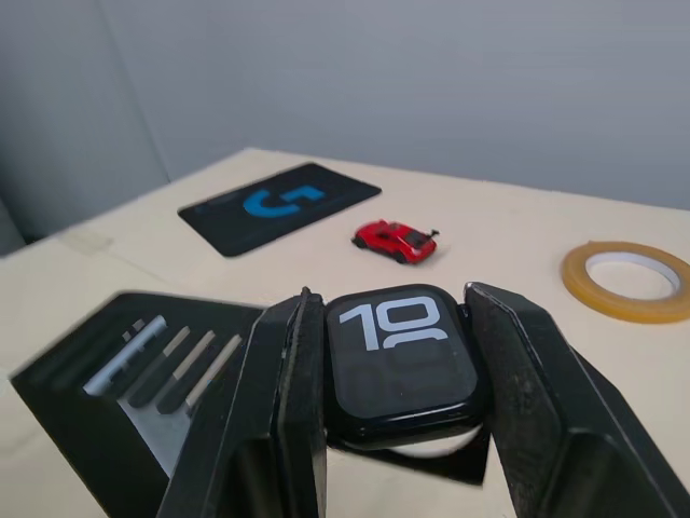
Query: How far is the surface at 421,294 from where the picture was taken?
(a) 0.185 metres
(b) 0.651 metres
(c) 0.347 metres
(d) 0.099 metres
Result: d
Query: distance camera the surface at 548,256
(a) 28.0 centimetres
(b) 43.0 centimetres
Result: b
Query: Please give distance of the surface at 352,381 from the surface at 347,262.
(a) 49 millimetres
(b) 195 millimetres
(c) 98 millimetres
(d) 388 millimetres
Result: d
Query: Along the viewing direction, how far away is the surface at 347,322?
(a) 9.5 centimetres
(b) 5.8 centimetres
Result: a
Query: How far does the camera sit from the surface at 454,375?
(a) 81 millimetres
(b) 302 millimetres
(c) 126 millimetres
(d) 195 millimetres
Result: a
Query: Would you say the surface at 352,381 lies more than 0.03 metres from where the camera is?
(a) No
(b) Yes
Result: b
